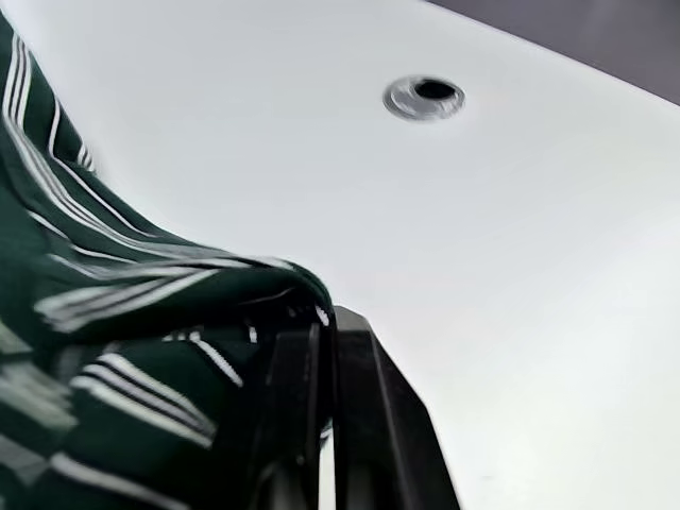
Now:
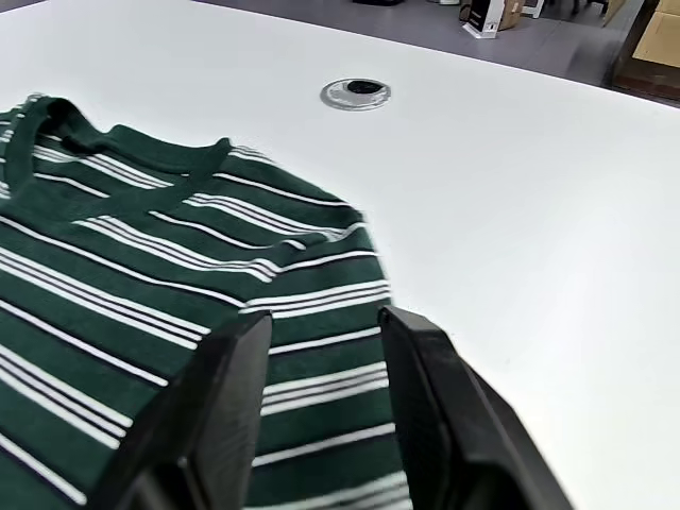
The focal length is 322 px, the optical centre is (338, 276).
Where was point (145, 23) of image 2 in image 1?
out of view
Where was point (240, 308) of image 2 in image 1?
hidden
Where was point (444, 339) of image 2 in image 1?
on the gripper
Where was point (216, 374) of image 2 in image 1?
on the gripper
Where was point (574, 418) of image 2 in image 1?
out of view
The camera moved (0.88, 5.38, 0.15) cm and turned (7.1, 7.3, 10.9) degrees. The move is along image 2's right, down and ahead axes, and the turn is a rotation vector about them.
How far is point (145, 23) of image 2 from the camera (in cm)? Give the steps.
In image 1: out of view, so can't triangulate
Depth by eye ≈ 38.8 cm
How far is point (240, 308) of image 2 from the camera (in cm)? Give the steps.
In image 1: hidden, so can't triangulate
Depth by eye ≈ 14.7 cm
